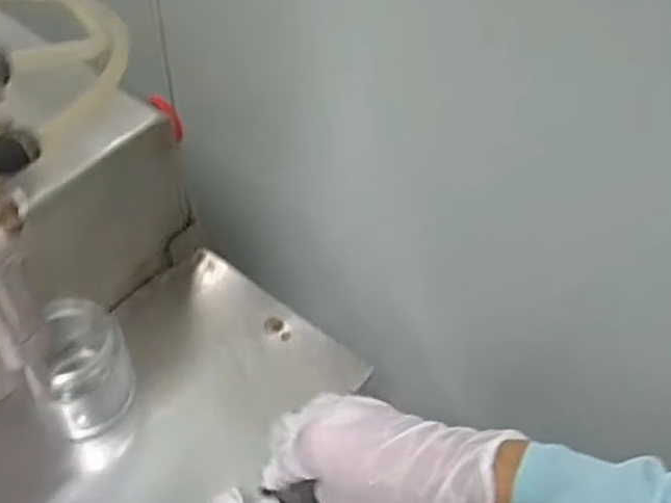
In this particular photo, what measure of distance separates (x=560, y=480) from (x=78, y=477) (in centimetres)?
30.0

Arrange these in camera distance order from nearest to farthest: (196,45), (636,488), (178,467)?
(636,488) → (178,467) → (196,45)

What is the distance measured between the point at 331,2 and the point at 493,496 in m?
0.42

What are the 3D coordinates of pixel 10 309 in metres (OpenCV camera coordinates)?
(-0.133, 0.024, 0.302)

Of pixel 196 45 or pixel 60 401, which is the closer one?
pixel 60 401

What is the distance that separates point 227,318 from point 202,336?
0.02 metres

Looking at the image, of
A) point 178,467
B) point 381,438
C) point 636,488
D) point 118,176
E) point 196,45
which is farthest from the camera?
point 196,45

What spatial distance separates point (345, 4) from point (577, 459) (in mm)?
399

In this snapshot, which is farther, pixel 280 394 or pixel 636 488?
pixel 280 394

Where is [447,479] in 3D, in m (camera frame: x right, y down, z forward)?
(0.050, 0.103, 0.344)

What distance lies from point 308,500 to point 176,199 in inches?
8.71

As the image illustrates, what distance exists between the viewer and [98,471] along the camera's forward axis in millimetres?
482

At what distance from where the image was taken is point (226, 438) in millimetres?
515

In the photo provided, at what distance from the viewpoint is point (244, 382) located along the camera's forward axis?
52.1 centimetres

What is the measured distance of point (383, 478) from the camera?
357mm

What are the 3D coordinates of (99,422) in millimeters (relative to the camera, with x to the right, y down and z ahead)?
(-155, 112, 486)

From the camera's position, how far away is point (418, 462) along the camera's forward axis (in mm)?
354

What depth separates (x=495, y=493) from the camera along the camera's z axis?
33.2 centimetres

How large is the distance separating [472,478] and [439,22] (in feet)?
1.16

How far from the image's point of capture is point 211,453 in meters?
0.51

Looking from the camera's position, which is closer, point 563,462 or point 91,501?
point 563,462

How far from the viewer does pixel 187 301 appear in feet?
1.78

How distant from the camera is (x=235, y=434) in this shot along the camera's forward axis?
515 millimetres
